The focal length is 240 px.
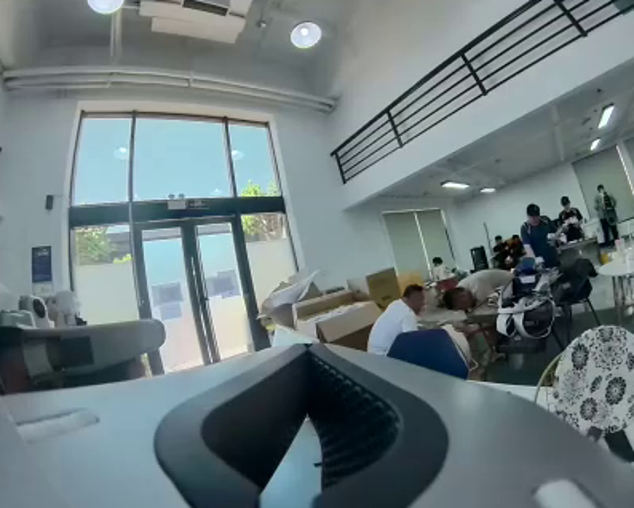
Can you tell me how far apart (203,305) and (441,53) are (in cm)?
506.1

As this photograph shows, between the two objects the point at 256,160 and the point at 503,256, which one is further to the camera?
the point at 503,256

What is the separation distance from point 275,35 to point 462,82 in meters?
3.465

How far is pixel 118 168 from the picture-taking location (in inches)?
112.30

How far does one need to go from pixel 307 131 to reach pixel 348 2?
267.3 cm

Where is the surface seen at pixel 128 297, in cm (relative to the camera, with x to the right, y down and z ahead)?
(-251.2, 64.7, 276.4)

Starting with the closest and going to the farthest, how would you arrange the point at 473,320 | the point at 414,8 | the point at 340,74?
the point at 473,320 → the point at 414,8 → the point at 340,74

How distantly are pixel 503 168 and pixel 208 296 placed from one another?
6.213 m

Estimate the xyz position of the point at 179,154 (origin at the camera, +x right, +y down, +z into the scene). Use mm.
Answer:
(-2257, -1591, 3417)

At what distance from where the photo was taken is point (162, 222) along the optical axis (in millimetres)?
3134

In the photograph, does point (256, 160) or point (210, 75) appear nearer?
point (210, 75)

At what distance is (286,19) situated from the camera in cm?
316.1

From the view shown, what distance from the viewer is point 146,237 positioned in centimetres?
300.3

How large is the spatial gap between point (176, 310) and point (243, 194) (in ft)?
7.018

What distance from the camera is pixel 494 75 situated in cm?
216.3

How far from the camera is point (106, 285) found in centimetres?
262.2

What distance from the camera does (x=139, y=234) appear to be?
2941 mm

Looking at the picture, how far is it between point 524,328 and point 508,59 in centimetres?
308.1

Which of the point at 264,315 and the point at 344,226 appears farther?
the point at 344,226

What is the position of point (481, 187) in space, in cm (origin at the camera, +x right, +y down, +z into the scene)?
(408.7, -155.4, 516.5)

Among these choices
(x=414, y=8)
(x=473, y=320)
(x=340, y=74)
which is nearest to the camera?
(x=473, y=320)

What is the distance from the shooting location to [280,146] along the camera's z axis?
13.679 ft

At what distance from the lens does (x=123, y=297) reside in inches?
107.49
